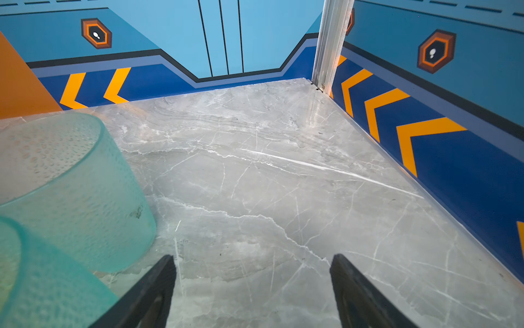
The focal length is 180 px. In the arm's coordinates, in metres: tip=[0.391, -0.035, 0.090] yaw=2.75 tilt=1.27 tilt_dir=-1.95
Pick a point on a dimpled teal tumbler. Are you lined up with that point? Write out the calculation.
Dimpled teal tumbler: pixel (71, 193)
Spot straight below the gripper: (257, 300)
Error right in the picture ≈ -0.098 m
Error up in the picture ≈ 0.028 m
Picture right, in the arm's axes = (cos(yaw), sin(yaw)) = (cos(2.75), sin(2.75)) = (-0.924, 0.382)
Picture up, in the arm's axes = (-sin(yaw), cos(yaw)) = (-0.382, -0.924)
Move = error right × picture right + error up × picture up = -0.098 × (-0.924, 0.382) + 0.028 × (-0.382, -0.924) = (0.080, -0.063) m
Goal = tip + move = (0.391, -0.035) + (0.080, -0.063) = (0.471, -0.098) m
Distance to move = √(0.080² + (-0.063)²) = 0.102 m
Lined up (within 0.02 m)? 0.102 ≥ 0.02, so no
